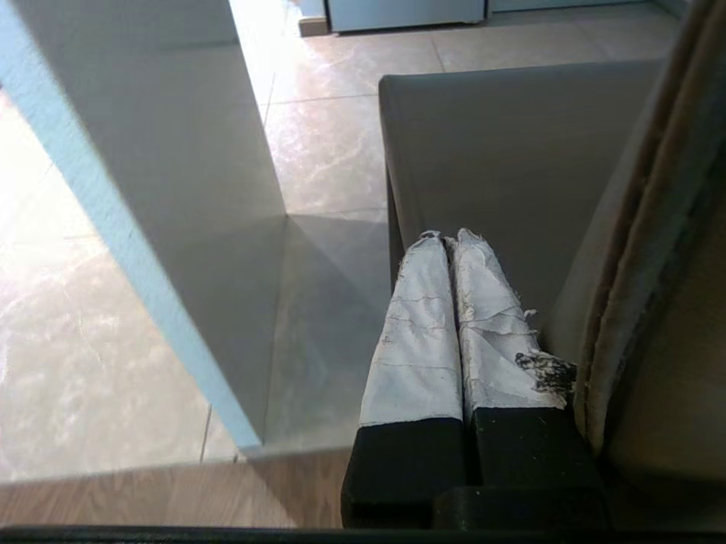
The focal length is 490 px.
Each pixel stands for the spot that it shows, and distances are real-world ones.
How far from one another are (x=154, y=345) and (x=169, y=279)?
0.515 meters

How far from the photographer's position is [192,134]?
67.8 centimetres

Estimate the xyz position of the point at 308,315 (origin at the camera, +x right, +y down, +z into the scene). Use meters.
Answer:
(-0.111, 0.089, 1.029)

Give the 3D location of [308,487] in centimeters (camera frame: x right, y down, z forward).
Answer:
(-8.6, 34.4, 78.6)

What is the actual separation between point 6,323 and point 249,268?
60.9 centimetres

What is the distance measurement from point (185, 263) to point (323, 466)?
41.1cm

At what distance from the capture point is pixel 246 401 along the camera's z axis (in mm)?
785

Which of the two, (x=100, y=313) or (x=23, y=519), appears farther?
(x=100, y=313)

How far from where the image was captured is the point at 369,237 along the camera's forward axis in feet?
3.858

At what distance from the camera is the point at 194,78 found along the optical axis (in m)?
0.704

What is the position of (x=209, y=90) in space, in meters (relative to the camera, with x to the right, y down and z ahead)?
(-0.231, -0.278, 0.767)

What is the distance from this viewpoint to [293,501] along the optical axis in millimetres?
775

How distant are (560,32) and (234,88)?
5.057ft

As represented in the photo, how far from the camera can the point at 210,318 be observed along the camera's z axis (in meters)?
0.671

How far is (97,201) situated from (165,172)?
122mm

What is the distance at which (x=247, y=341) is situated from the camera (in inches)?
32.73

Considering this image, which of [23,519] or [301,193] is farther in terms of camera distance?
[301,193]

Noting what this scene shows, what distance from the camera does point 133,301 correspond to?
1.108m

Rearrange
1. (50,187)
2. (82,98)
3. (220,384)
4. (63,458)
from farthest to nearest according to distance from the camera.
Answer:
(50,187), (63,458), (220,384), (82,98)

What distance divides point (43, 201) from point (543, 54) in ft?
5.558

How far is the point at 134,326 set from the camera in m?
1.056

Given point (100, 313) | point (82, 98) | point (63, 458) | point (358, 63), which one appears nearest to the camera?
point (82, 98)
